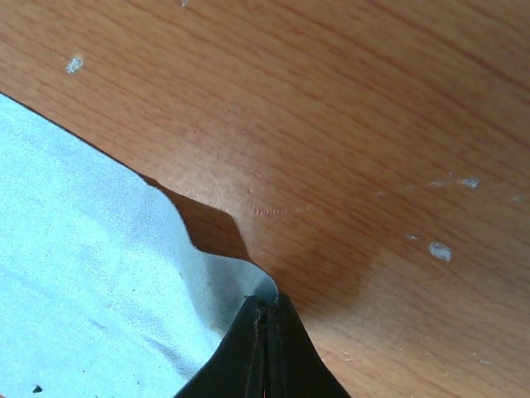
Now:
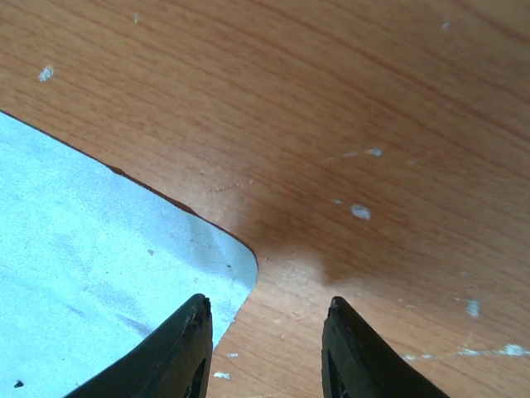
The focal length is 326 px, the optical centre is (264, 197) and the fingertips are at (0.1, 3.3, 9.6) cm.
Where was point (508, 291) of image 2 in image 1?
out of view
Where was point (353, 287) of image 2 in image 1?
[418, 334]
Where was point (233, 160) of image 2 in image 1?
[290, 180]
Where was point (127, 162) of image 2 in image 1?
[163, 172]
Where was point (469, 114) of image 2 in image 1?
out of view
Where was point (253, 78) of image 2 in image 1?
[325, 83]
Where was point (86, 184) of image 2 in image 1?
[115, 194]
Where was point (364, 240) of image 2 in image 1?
[440, 284]
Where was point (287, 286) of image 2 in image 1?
[339, 324]
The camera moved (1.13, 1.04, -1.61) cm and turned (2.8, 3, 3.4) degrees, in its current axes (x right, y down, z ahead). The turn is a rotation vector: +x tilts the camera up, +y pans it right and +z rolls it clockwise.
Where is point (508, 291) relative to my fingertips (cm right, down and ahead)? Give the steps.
Same point in image 1: out of view, so can't triangulate
Depth by eye ~ 9.8 cm
Right of the camera ~ 7.5 cm
Down from the camera ~ 2.9 cm
From the fingertips = (right, down, depth) - fingertips = (7.5, 2.9, 9.8) - (0.1, 3.3, 9.6) = (7.4, -0.4, 0.2) cm
Would closing now pinch that exact spot? no
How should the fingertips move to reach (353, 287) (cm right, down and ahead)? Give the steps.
Same point in image 1: (418, 334)
Lens distortion: small
Corrected for the turn = (418, 334) rotated by (-2.8, -3, -3.4) degrees = (409, 341)
Disparity in x = 409 - 353 = 56 px
Pixels from centre = 409 - 264 = 145 px
Depth = (focal length * move right - pixels from centre * move ahead) / disparity = (326 * 1.13 - 145 * (-1.61)) / 56 = (368.38 - (-233.45)) / 56 = 601.83 / 56 = 10.7 cm
Right of the camera = (x - centre x) * depth / focal length = (353 - 264) * 10.7 / 326 = 2.9 cm
Down from the camera = (y - centre y) * depth / focal length = (287 - 197) * 10.7 / 326 = 3.0 cm
From the fingertips = (right, down, depth) - fingertips = (2.9, 3.0, 10.7) - (0.1, 3.3, 9.6) = (2.8, -0.3, 1.1) cm
Would closing now pinch that exact spot? maybe
